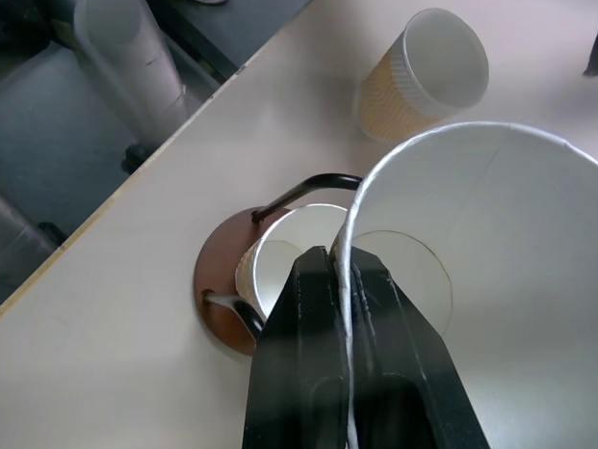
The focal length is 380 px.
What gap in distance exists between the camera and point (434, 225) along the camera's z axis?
0.14m

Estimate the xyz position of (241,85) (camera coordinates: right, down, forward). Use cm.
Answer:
(-4.5, -10.9, 29.5)

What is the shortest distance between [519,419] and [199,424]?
0.20 metres

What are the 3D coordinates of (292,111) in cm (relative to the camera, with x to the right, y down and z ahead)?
(-0.5, -9.2, 30.7)

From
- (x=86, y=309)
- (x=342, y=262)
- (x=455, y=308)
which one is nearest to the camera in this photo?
(x=342, y=262)

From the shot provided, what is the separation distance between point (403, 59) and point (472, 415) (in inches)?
9.47

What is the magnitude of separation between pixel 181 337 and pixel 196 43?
0.99 meters

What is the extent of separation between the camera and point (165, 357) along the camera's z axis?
0.790 ft

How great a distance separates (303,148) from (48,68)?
891 millimetres

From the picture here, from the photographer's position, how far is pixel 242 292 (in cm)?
24.5

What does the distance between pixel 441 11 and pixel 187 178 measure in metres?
0.21

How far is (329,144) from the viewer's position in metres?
0.31

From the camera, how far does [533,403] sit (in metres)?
0.11

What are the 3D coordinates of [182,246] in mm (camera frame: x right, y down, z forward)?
(-79, 15, 257)

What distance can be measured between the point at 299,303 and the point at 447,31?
27.8 cm

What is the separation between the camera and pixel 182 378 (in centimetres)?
24.2

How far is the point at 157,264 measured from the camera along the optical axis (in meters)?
0.25

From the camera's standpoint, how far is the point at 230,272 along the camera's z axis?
25.9 centimetres

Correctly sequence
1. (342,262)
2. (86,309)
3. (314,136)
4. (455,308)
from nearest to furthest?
(342,262) → (455,308) → (86,309) → (314,136)

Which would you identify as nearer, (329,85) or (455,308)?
(455,308)

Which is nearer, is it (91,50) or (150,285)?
(150,285)

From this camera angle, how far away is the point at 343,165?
31.5 centimetres

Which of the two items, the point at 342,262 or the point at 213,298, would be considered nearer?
the point at 342,262
